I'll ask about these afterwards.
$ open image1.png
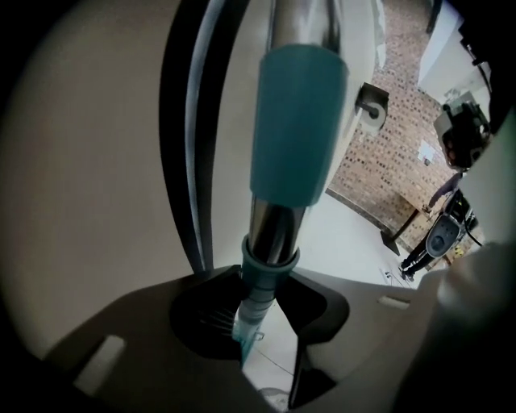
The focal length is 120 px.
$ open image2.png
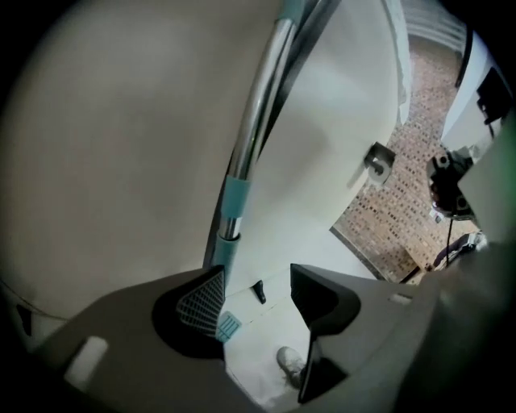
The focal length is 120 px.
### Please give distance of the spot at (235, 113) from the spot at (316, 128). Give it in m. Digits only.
0.133

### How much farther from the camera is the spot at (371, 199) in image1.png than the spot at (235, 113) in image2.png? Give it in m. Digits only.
1.367

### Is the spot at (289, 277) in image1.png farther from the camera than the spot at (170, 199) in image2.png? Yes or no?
no

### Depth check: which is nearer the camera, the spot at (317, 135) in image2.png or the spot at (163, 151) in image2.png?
spot at (163, 151) in image2.png

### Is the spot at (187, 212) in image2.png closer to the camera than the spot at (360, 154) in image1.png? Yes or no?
yes

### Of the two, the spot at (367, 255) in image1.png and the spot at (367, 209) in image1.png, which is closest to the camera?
spot at (367, 255) in image1.png

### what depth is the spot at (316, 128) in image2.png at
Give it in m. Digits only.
0.161

